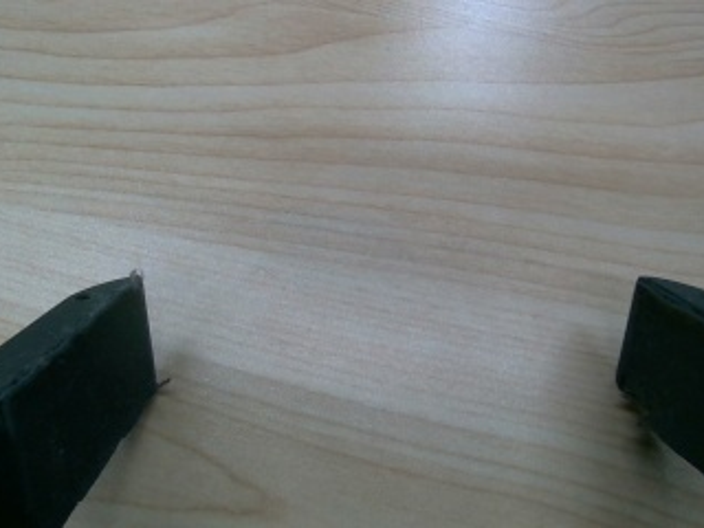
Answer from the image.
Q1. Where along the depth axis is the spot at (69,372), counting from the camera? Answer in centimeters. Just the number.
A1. 6.2

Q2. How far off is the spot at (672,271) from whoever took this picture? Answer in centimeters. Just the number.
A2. 10.9

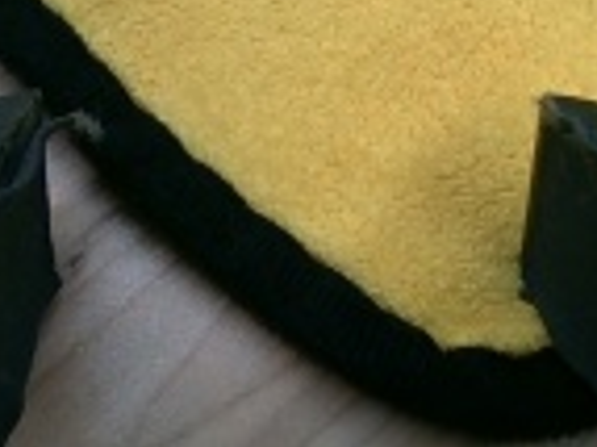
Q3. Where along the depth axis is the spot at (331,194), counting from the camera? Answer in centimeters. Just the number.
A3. 11.7

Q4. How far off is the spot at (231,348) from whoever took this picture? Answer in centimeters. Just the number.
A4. 10.8

